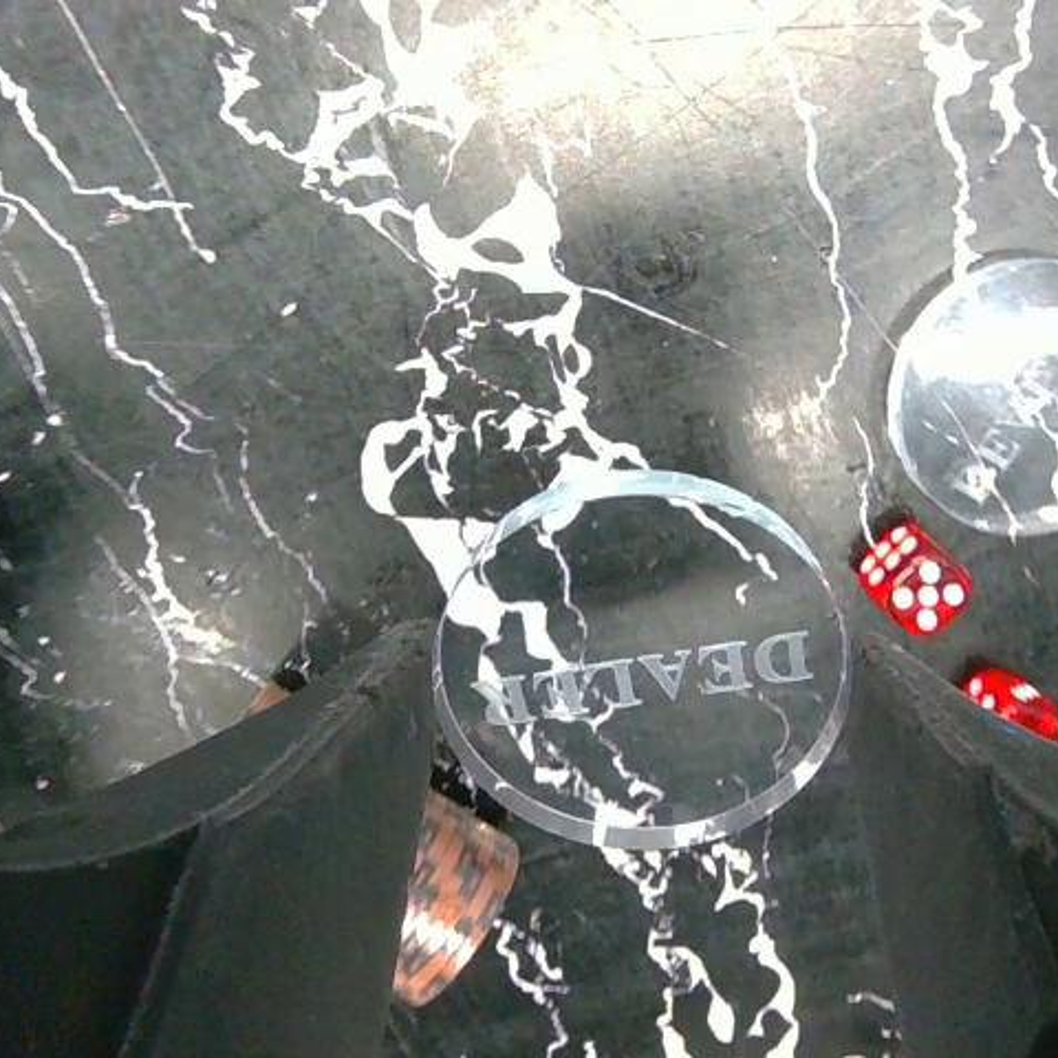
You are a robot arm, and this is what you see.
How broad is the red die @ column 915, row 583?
About 22 millimetres.
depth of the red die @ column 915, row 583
It's 199 millimetres away.
